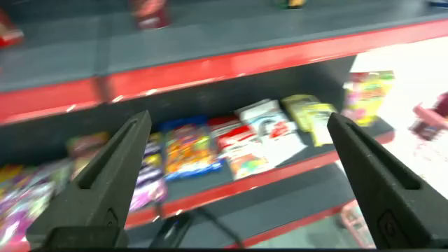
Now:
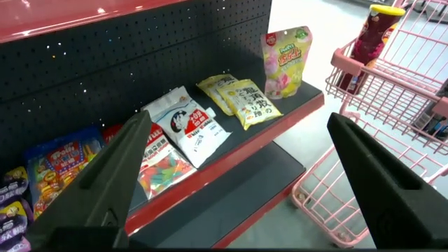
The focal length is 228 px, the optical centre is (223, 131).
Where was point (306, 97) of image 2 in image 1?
[378, 131]
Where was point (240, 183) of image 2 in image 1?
[296, 189]
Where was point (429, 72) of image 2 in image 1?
out of view
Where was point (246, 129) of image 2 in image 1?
[317, 145]
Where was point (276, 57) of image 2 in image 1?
[358, 92]
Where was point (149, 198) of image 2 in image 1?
[235, 178]
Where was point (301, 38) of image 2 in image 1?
[385, 80]
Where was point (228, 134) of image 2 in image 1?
[304, 146]
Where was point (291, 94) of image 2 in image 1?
[365, 125]
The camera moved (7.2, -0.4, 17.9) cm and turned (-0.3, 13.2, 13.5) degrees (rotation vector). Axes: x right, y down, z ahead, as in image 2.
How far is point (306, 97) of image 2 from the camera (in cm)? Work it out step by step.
In image 1: (378, 131)
Lens distortion: small
With the camera's turn undone = (378, 131) rotated by (0.3, -13.2, -13.5) degrees = (307, 103)
Disparity in y = 103 - 97 = 6 px, too small to triangulate
Estimated depth: about 69.2 cm
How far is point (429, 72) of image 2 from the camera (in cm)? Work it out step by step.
In image 1: out of view, so can't triangulate
Estimated depth: about 193.2 cm
